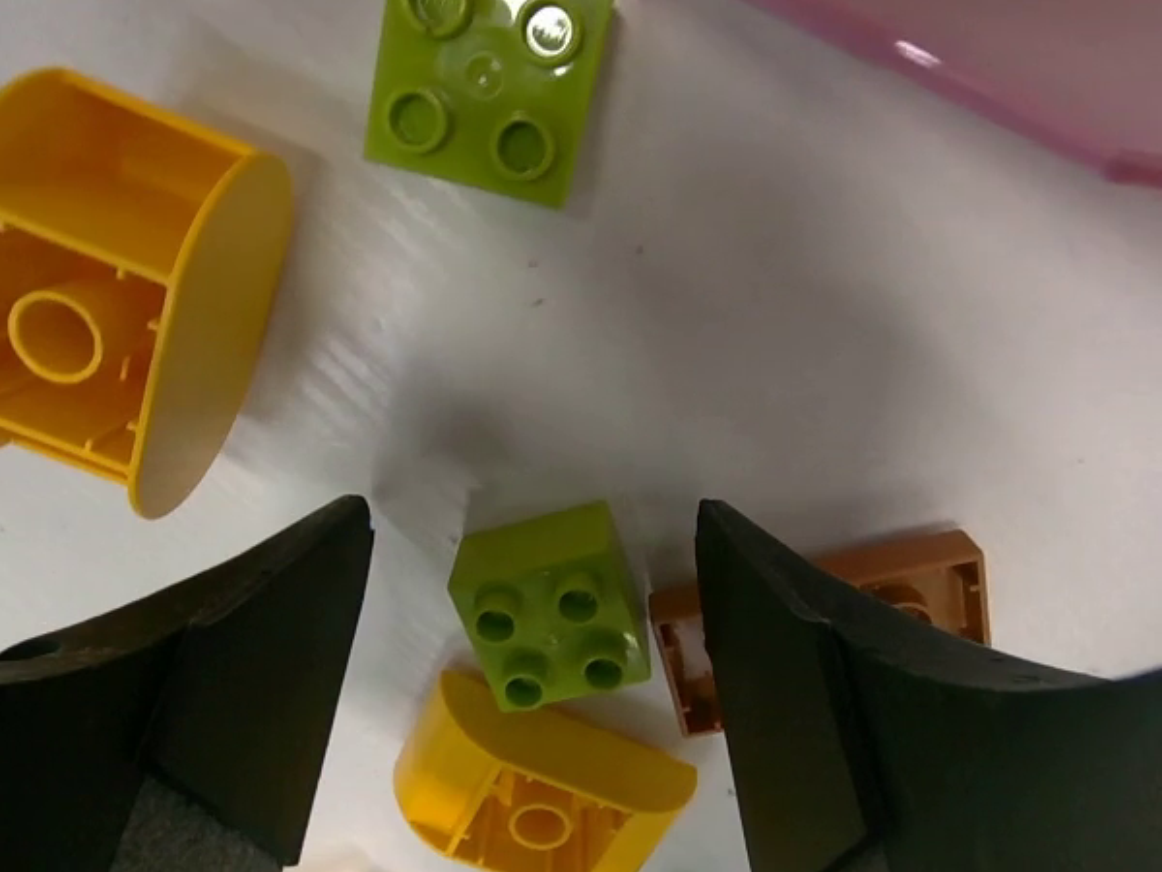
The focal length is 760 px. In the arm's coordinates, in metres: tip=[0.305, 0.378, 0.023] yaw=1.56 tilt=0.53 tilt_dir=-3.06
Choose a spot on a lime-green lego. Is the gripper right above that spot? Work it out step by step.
Lime-green lego: at (492, 45)
Where the gripper would land: (530, 512)
Gap right in the image ~ -0.002 m
Gap up in the image ~ 0.082 m
Image right, in the arm's axes = (cos(yaw), sin(yaw)) = (cos(1.56), sin(1.56)) = (0.011, 1.000)
Image up, in the arm's axes = (-sin(yaw), cos(yaw)) = (-1.000, 0.011)
Move = gap right * image right + gap up * image up = -0.002 * (0.011, 1.000) + 0.082 * (-1.000, 0.011) = (-0.082, -0.001) m
Goal = tip + move = (0.305, 0.378) + (-0.082, -0.001) = (0.223, 0.377) m
Distance to move = sqrt((-0.082)**2 + (-0.001)**2) = 0.082 m
Lined up (within 0.02 m)? 0.082 >= 0.02, so no
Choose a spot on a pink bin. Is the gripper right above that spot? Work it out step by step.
Pink bin: at (1039, 43)
Where the gripper would land: (530, 512)
Gap right in the image ~ 0.081 m
Gap up in the image ~ 0.084 m
Image right, in the arm's axes = (cos(yaw), sin(yaw)) = (cos(1.56), sin(1.56)) = (0.011, 1.000)
Image up, in the arm's axes = (-sin(yaw), cos(yaw)) = (-1.000, 0.011)
Move = gap right * image right + gap up * image up = 0.081 * (0.011, 1.000) + 0.084 * (-1.000, 0.011) = (-0.083, 0.082) m
Goal = tip + move = (0.305, 0.378) + (-0.083, 0.082) = (0.222, 0.460) m
Distance to move = sqrt((-0.083)**2 + 0.082**2) = 0.117 m
Lined up (within 0.02 m)? 0.117 >= 0.02, so no
